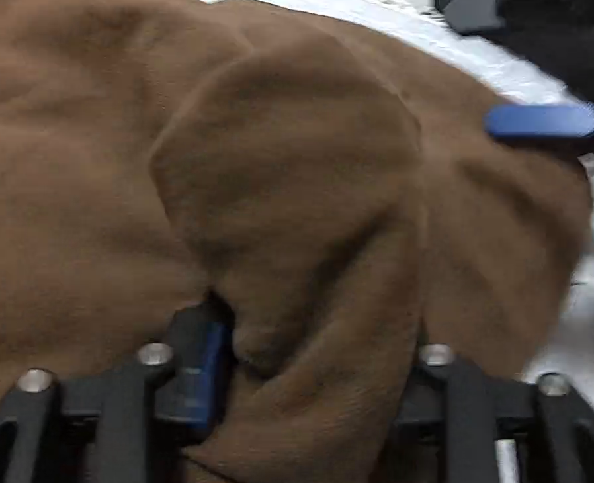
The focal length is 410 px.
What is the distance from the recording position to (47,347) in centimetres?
8.7

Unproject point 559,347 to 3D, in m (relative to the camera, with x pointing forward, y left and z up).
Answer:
(0.175, -0.134, -0.060)

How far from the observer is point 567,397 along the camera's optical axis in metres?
0.066

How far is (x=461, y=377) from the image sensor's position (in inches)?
2.94

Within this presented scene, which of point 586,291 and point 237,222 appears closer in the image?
point 237,222

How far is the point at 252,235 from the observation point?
85mm

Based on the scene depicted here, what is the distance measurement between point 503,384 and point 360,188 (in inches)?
2.10

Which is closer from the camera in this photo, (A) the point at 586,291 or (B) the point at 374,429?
(B) the point at 374,429

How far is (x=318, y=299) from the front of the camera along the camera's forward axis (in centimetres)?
8.4

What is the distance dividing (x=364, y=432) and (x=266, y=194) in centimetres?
5.2

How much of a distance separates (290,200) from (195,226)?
0.86 inches

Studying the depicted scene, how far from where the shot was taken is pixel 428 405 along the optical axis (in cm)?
7.3

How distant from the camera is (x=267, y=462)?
7.0cm

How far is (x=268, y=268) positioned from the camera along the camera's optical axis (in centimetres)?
8.4

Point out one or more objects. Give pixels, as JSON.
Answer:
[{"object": "brown garment", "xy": [62, 159]}]

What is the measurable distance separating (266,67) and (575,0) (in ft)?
0.355

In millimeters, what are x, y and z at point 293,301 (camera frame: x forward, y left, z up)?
(83, 1, -12)

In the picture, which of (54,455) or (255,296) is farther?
(255,296)
